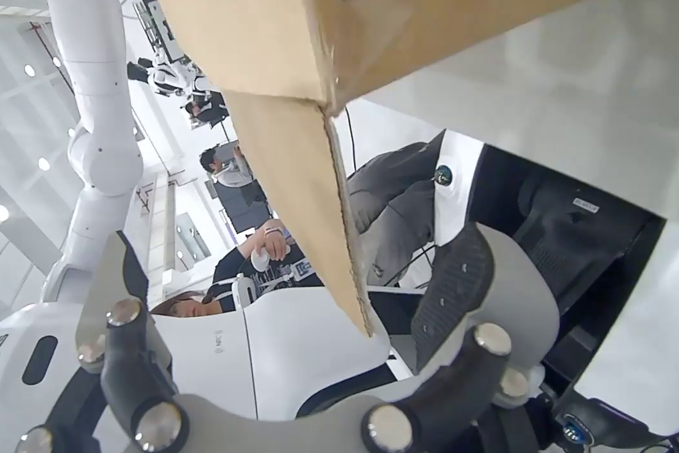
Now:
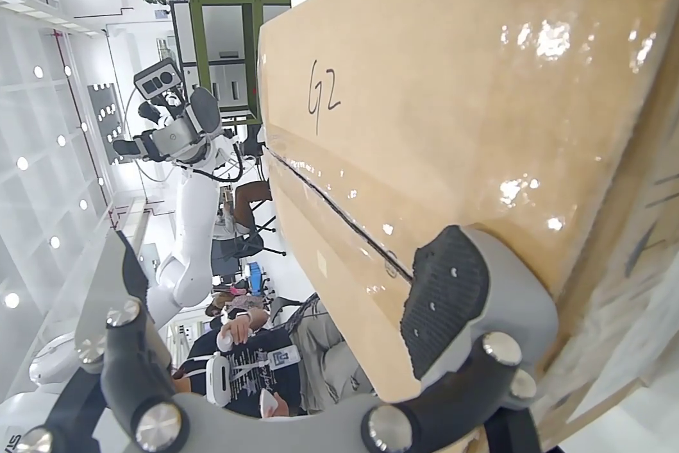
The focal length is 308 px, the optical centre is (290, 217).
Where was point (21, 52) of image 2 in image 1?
[7, 55]
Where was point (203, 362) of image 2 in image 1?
[228, 285]
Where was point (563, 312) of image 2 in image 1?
moved
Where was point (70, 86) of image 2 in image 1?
[64, 76]
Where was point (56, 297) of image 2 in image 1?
hidden
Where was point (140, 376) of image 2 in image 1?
on the gripper
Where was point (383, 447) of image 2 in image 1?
on the gripper
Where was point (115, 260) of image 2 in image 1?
on the gripper
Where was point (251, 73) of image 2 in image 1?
out of view
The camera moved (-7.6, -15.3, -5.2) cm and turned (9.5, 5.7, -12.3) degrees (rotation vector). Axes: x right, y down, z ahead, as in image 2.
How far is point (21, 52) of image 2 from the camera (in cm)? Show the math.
Same point in image 1: (7, 55)
Lens distortion: too large to triangulate
Depth by eye ≈ 497.4 cm
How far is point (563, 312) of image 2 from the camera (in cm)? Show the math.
Same point in image 1: it moved, so can't triangulate
Depth by eye ≈ 7.2 cm
